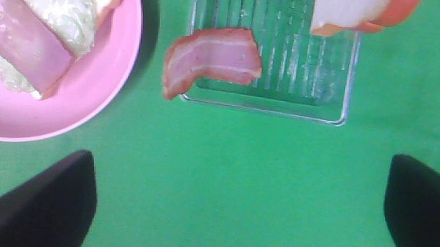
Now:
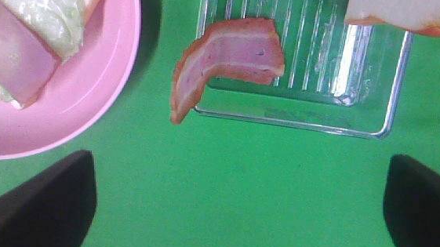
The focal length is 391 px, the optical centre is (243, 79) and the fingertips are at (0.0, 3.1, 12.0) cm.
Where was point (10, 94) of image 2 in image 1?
[32, 85]
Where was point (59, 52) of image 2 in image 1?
[74, 51]
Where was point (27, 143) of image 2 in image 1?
[42, 127]
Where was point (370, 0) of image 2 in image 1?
[326, 11]
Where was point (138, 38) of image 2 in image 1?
[139, 41]
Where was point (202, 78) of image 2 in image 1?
[191, 73]
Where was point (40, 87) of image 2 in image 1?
[57, 79]
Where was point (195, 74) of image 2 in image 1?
[184, 67]
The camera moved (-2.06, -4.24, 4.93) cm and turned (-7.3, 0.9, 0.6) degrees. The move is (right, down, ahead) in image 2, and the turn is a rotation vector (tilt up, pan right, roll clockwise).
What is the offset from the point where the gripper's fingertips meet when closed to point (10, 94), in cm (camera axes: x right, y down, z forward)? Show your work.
Same point in image 1: (32, 85)
Lens distortion: small
Without the rotation = (32, 85) rotated by (7.3, -0.9, -0.6) degrees = (23, 37)
Shift in y = 37 - 94 = -57 px
Pixels from centre = 37 - 79 = -42 px
Depth = (focal length * move down - pixels from centre * move ahead) / shift = (391 * (-4.24) - (-42) * 4.93) / (-57) = (-1657.84 - (-207.06)) / (-57) = -1450.78 / (-57) = 25.5 cm
Right of the camera: about -15.0 cm
Down from the camera: about 0.9 cm
From the fingertips = (right, down, depth) - fingertips = (-15.0, 0.9, 25.5) - (0.0, 3.1, 12.0) = (-15.0, -2.2, 13.5) cm
Between the fingers? no
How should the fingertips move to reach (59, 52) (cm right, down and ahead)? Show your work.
Same point in image 1: (74, 51)
Lens distortion: small
Without the rotation = (74, 51) rotated by (7.3, -0.9, -0.6) degrees = (63, 2)
Shift in y = 2 - 52 = -50 px
Pixels from centre = 2 - 79 = -77 px
Depth = (focal length * move down - pixels from centre * move ahead) / shift = (391 * (-4.24) - (-77) * 4.93) / (-50) = (-1657.84 - (-379.61)) / (-50) = -1278.23 / (-50) = 25.6 cm
Right of the camera: about -11.9 cm
Down from the camera: about -1.7 cm
From the fingertips = (right, down, depth) - fingertips = (-11.9, -1.7, 25.6) - (0.0, 3.1, 12.0) = (-11.9, -4.8, 13.6) cm
Between the fingers? no
